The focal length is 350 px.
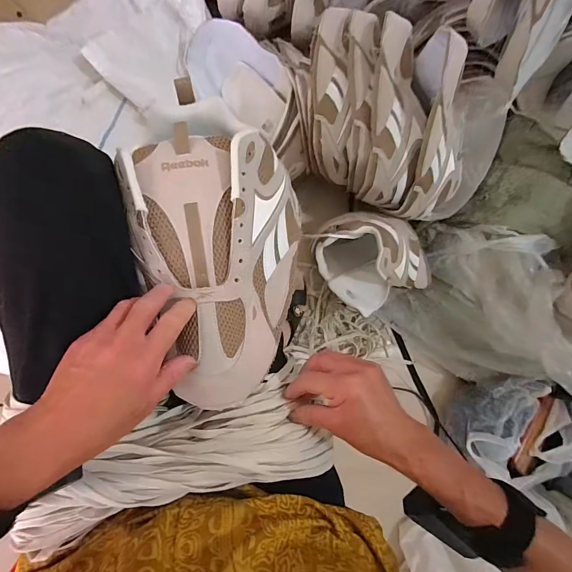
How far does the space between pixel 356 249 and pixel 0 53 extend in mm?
676

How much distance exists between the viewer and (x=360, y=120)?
1.771ft

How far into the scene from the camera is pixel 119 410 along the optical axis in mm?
212

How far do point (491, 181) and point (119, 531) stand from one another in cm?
74.0

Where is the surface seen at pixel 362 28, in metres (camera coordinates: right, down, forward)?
(0.107, -0.371, 0.564)

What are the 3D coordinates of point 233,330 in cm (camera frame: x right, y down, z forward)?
(-4.5, 3.9, 28.7)

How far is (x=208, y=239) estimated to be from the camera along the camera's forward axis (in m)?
0.285

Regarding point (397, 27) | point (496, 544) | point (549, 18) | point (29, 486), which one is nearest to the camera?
point (29, 486)

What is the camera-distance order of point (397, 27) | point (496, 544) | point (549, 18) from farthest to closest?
point (549, 18)
point (397, 27)
point (496, 544)

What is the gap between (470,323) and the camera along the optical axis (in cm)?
66.5

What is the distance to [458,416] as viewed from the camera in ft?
2.268

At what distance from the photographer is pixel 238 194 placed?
284 mm

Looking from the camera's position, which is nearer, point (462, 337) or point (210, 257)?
point (210, 257)

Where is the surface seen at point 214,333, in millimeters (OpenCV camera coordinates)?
(-59, 40, 274)

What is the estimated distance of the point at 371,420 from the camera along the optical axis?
0.265 metres

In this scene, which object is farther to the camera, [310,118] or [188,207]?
[310,118]

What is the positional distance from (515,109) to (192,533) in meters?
0.786

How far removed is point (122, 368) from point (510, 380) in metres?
0.701

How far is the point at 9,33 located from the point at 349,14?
1.829ft

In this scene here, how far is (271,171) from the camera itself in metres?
0.321

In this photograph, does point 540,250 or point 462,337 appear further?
point 462,337

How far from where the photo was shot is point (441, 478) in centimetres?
26.7

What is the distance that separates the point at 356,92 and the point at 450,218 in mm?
296
